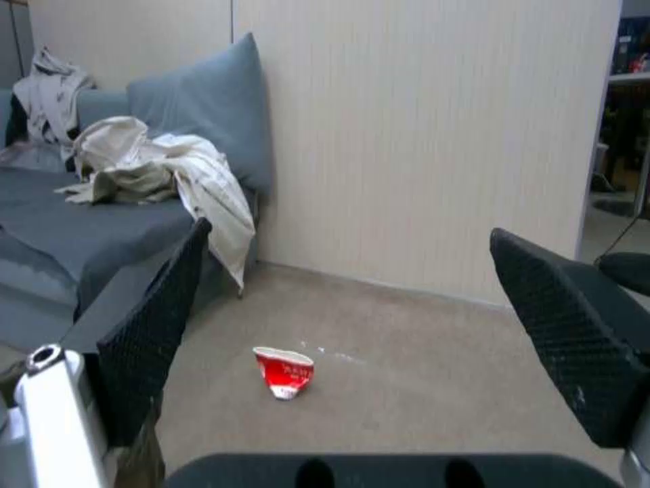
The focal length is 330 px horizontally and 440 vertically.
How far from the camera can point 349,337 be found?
102.1cm

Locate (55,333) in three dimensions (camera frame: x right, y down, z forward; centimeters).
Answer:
(-67.3, 17.1, 82.3)

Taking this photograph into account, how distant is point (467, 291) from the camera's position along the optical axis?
120.5 centimetres

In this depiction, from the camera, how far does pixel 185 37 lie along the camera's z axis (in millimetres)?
1402

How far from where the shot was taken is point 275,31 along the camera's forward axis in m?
1.260

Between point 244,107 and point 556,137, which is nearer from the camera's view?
point 556,137

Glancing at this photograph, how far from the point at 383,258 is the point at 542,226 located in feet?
1.767

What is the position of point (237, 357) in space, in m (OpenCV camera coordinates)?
(-0.244, 0.242, 0.935)

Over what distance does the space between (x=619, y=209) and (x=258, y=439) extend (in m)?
2.758

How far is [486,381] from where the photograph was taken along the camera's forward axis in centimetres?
85.2

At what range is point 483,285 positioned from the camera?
3.881 ft

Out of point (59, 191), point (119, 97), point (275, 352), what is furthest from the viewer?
point (119, 97)

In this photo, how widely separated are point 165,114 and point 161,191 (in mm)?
354

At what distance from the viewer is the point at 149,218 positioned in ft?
3.112

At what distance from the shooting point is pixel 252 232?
1.169 metres

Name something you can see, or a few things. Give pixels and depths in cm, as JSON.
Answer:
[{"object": "crushed red-and-white cup", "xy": [285, 373], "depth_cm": 82.3}]

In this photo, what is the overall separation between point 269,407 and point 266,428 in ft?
0.186

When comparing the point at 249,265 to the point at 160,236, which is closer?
the point at 160,236
